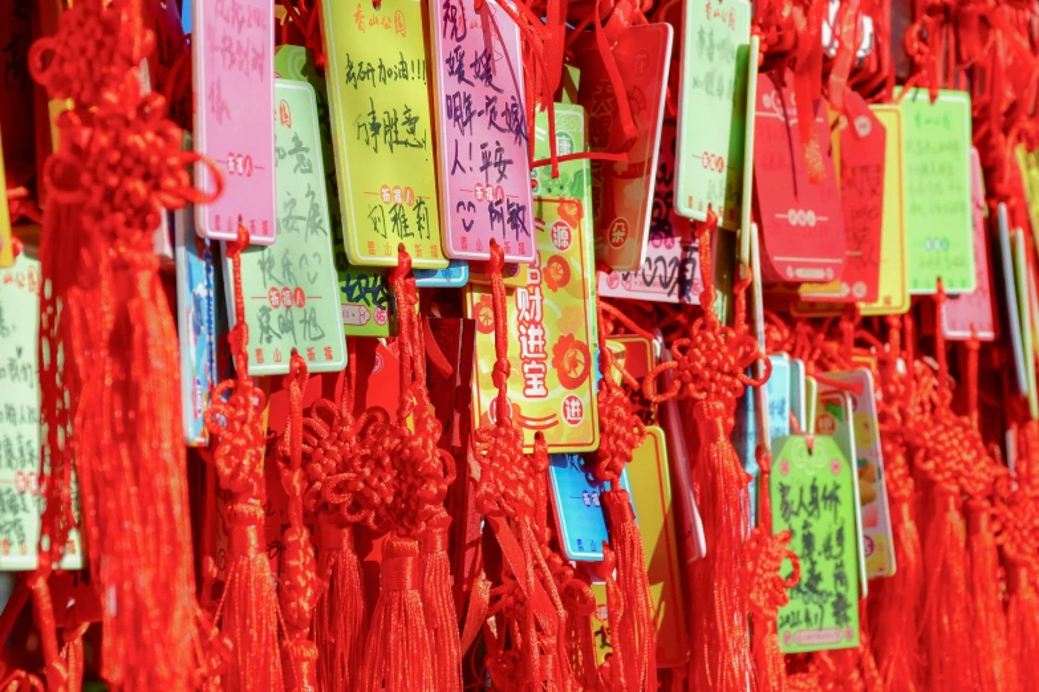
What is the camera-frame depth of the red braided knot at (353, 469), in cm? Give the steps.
Edges: (346, 400), (346, 524)
Physical size across the line of sight ≈ 5.5 cm
Size in pixels = 524 - 400 = 124 px
Focal length ≈ 3810 px
Distance from the camera = focal length * physical size / size in pixels = 3810 * 5.5 / 124 = 169.0 cm
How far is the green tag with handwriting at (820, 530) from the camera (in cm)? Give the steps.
Edges: (802, 435), (812, 651)
Physical size across the line of sight ≈ 10.4 cm
Size in pixels = sqrt((812 - 802)^2 + (651 - 435)^2) = 216 px
Distance from the camera = focal length * physical size / size in pixels = 3810 * 10.4 / 216 = 183.4 cm
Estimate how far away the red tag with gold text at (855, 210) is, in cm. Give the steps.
Edges: (858, 93), (809, 301)
Physical size across the line of sight ≈ 10.5 cm
Size in pixels = sqrt((858 - 809)^2 + (301 - 93)^2) = 214 px
Distance from the camera = focal length * physical size / size in pixels = 3810 * 10.5 / 214 = 186.9 cm
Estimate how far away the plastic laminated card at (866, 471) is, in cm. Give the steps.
Edges: (839, 370), (867, 577)
Physical size across the line of sight ≈ 10.2 cm
Size in pixels = sqrt((867 - 839)^2 + (577 - 370)^2) = 209 px
Distance from the camera = focal length * physical size / size in pixels = 3810 * 10.2 / 209 = 185.9 cm
